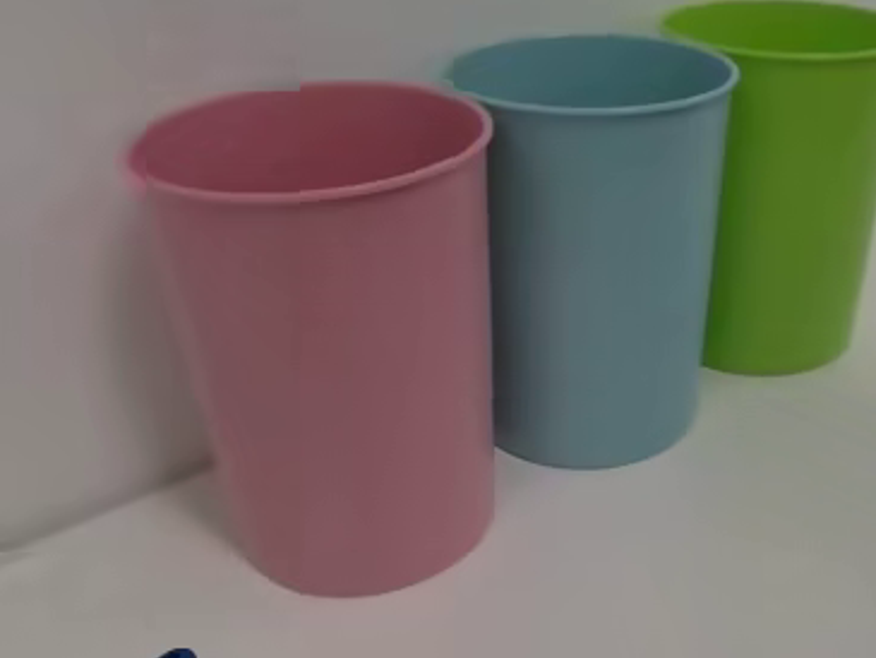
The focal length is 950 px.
Please tell me how long the pink bin near (327, 339) is.
Approx. 10.5 inches.
Give me the depth of the pink bin near (327, 339).
Approx. 16.0 inches.
Width of the pink bin near (327, 339) please.
Approx. 5.8 inches.
